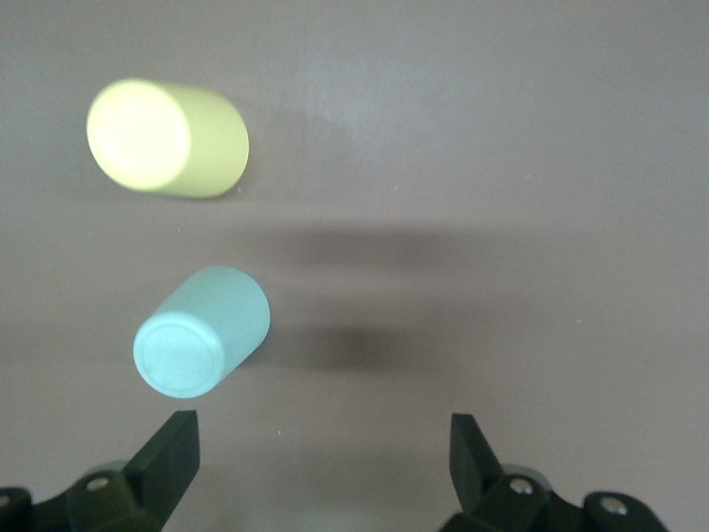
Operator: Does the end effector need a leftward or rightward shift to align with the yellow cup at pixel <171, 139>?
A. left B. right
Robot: A. left
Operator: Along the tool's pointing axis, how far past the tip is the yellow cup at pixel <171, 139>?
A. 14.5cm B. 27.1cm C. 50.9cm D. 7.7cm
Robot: D. 7.7cm
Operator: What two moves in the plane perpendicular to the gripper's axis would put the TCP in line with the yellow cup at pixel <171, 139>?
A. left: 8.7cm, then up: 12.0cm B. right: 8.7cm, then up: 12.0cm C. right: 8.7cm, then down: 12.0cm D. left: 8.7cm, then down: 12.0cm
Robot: A. left: 8.7cm, then up: 12.0cm
